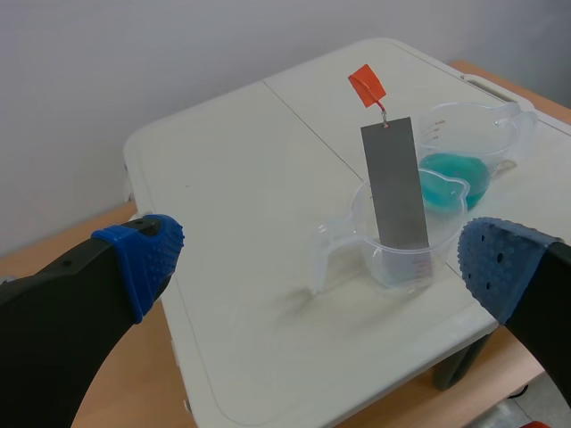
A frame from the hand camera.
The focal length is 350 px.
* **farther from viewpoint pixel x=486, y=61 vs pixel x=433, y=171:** Pixel x=486, y=61
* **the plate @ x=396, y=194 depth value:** 31.5 cm
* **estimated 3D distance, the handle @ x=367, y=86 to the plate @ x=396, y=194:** 9.8 cm
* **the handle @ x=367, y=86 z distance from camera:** 30.2 cm
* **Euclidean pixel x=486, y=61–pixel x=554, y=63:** 40.7 cm
